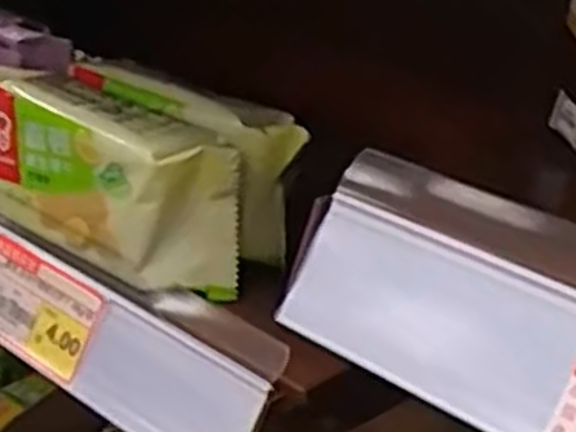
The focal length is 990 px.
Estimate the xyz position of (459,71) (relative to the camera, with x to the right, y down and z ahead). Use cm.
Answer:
(9.1, -7.6, 53.9)

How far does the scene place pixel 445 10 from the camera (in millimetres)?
490

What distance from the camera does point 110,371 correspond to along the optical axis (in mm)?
362

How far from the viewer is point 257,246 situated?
0.40m

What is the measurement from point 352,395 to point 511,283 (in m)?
0.11

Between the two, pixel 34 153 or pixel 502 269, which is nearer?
pixel 502 269

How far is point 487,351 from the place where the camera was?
10.30 inches

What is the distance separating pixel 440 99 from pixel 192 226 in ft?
0.77

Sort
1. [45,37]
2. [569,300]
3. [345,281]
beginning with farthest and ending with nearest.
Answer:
[45,37] > [345,281] > [569,300]

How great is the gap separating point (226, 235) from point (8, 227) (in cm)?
10.0

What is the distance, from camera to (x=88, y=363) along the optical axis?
36.7 cm

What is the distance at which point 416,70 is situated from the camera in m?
0.54

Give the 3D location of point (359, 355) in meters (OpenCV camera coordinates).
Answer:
(0.020, 0.039, 0.280)

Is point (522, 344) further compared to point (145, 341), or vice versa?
point (145, 341)

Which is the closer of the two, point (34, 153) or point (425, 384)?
point (425, 384)

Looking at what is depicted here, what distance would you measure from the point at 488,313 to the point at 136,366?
0.14m

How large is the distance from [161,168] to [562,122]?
0.468ft

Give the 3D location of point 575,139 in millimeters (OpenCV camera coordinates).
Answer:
(100, -26, 357)

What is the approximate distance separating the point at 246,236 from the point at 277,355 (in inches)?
2.84

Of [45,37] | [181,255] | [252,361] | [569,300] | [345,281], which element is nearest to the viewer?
[569,300]

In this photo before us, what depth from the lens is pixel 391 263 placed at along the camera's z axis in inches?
10.98

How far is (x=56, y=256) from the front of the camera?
39.2 centimetres

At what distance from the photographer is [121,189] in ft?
1.20
